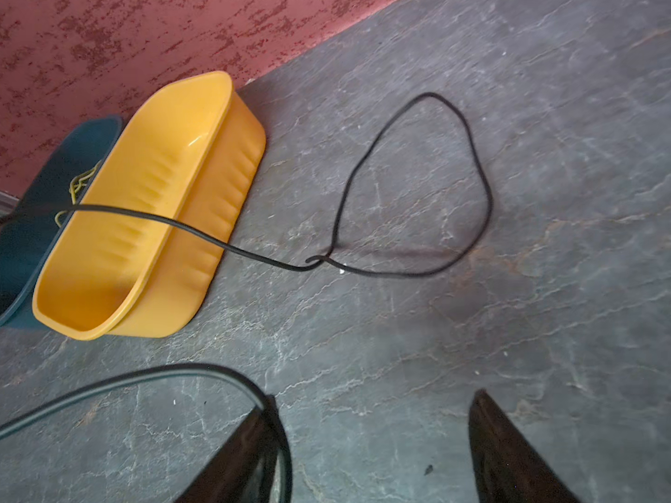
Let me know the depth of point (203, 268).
28.6 centimeters
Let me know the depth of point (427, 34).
28.5 centimeters
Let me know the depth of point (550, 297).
16.2 centimeters
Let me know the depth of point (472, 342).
17.5 centimeters
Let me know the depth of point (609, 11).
19.9 centimeters
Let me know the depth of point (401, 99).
27.0 centimeters
